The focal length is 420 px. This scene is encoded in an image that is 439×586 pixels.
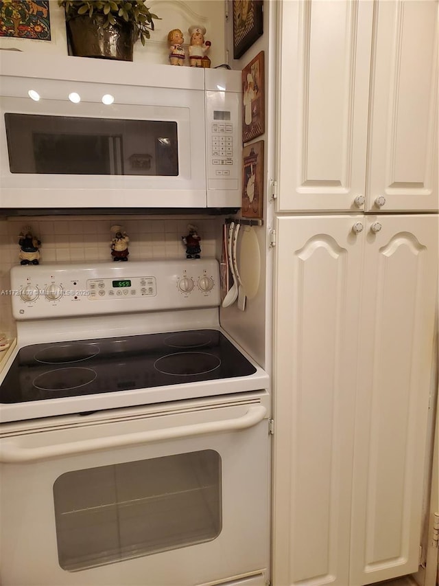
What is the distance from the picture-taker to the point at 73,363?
1.34 meters

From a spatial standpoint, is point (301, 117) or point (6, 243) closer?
point (301, 117)

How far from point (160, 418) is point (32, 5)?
1.29m

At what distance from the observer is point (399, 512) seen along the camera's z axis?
1392 mm

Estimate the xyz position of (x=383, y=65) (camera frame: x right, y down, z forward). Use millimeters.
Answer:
(446, -620, 1142)

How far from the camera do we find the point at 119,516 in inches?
47.0

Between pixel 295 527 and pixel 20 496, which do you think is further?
pixel 295 527

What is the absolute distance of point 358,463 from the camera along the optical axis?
1.32 metres

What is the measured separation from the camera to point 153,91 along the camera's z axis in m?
1.24

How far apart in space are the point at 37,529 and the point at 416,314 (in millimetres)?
1226

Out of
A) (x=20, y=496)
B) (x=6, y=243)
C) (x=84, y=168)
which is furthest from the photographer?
(x=6, y=243)

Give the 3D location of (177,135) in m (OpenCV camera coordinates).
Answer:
(-0.13, -0.48, 1.28)

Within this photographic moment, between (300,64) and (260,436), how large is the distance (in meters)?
1.02

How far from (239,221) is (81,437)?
80 cm

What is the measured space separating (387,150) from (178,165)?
62cm

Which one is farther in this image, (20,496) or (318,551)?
(318,551)

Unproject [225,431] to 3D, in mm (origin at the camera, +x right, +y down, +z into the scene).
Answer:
(16, 378, 1146)

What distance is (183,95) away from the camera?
125 centimetres

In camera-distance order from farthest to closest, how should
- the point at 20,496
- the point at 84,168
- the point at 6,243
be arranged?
the point at 6,243
the point at 84,168
the point at 20,496

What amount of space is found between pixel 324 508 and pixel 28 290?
3.94ft

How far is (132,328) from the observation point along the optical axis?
1.58 m

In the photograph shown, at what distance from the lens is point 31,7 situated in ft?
4.21

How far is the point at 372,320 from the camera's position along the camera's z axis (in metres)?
1.26
